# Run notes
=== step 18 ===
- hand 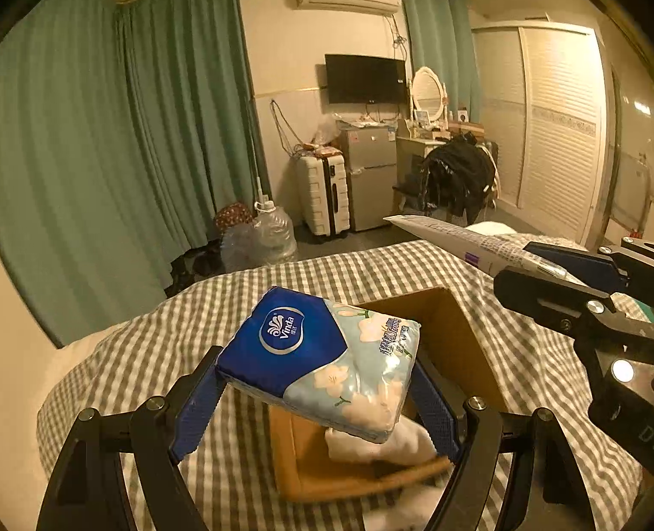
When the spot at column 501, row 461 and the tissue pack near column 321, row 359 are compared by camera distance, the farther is the spot at column 501, row 461.
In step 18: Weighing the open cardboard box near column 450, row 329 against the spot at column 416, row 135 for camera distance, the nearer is the open cardboard box near column 450, row 329.
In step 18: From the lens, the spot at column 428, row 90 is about 1.84 metres away.
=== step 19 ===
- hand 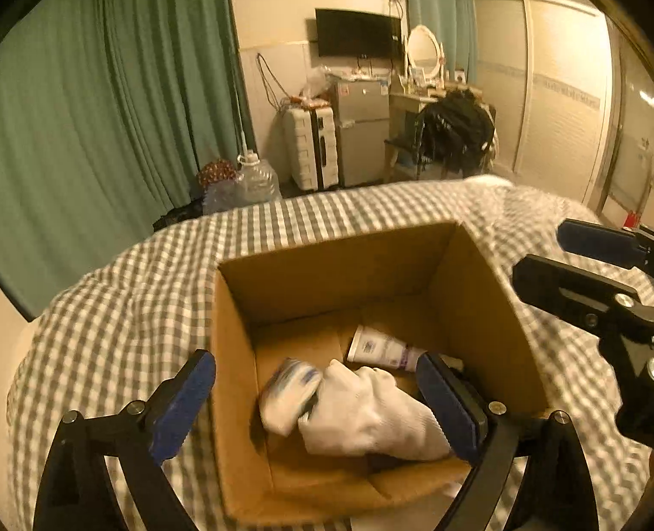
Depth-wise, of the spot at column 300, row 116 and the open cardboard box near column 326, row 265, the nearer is the open cardboard box near column 326, row 265.
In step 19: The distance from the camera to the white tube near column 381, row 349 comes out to 0.24 metres.
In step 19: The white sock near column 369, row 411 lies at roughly 0.17 metres from the camera.
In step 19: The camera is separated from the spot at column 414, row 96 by 1.59 metres.
